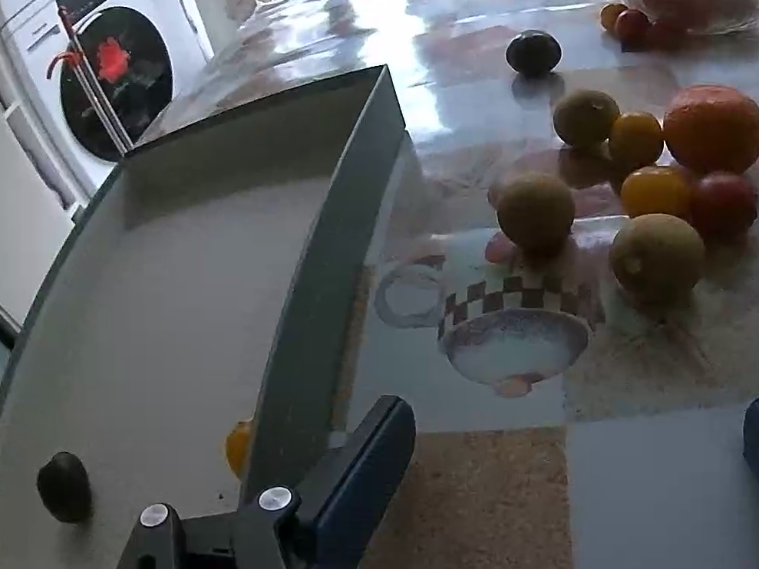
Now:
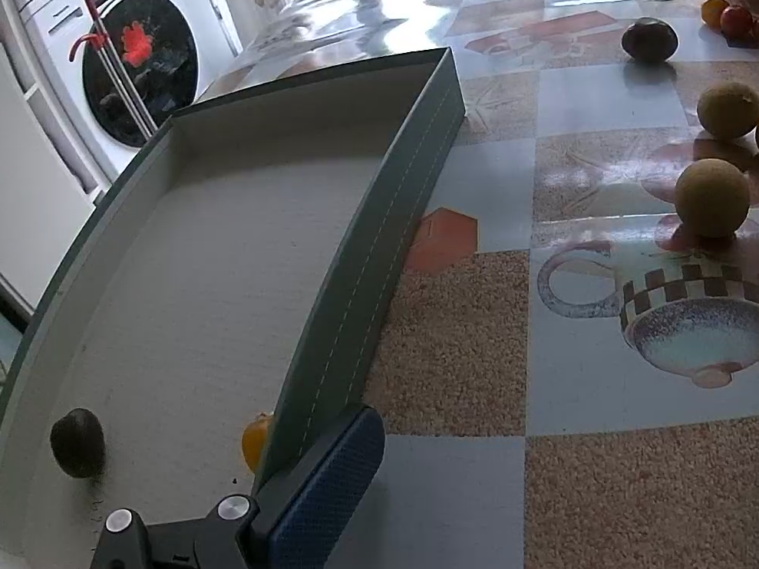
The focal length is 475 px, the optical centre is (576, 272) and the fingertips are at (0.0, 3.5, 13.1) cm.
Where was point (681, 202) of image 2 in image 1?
[501, 215]
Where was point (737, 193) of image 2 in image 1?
[554, 203]
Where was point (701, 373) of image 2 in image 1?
[503, 382]
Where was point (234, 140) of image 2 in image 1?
[186, 174]
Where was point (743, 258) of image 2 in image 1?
[568, 268]
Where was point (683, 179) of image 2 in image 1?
[504, 192]
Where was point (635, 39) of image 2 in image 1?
[517, 52]
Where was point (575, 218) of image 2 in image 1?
[424, 233]
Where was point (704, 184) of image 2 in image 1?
[518, 196]
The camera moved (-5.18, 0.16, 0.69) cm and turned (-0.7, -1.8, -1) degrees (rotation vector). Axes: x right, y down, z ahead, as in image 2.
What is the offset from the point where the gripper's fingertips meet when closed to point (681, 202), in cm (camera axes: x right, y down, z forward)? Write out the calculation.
Match in image 1: (501, 215)
Lens distortion: small
Without the rotation = (501, 215) rotated by (0.7, 1.8, 1) degrees = (517, 208)
Parallax in x = 517 - 681 = -164 px
Pixels from centre = 517 - 576 = -59 px
Depth = (focal length * move right - pixels from centre * move ahead) / parallax = (475 * (-5.18) - (-59) * 0.69) / (-164) = (-2460.5 - (-40.71)) / (-164) = -2419.79 / (-164) = 14.8 cm
Right of the camera = (x - centre x) * depth / focal length = (681 - 576) * 14.8 / 475 = 3.3 cm
Down from the camera = (y - centre y) * depth / focal length = (202 - 272) * 14.8 / 475 = -2.2 cm
Offset = (right, down, depth) - fingertips = (3.3, -2.2, 14.8) - (0.0, 3.5, 13.1) = (3.3, -5.7, 1.7) cm
Is that point where the fingertips would close? no
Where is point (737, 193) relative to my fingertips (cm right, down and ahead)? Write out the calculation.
Match in image 1: (554, 203)
Lens distortion: small
Without the rotation = (554, 203) rotated by (0.7, 1.8, 1) degrees = (570, 197)
Parallax in x = 570 - 737 = -167 px
Pixels from centre = 570 - 576 = -6 px
Depth = (focal length * move right - pixels from centre * move ahead) / parallax = (475 * (-5.18) - (-6) * 0.69) / (-167) = (-2460.5 - (-4.14)) / (-167) = -2456.36 / (-167) = 14.7 cm
Right of the camera ≈ 5.2 cm
Down from the camera ≈ -2.6 cm
Offset = (right, down, depth) - fingertips = (5.2, -2.6, 14.7) - (0.0, 3.5, 13.1) = (5.2, -6.1, 1.6) cm
Is that point where the fingertips would close? no
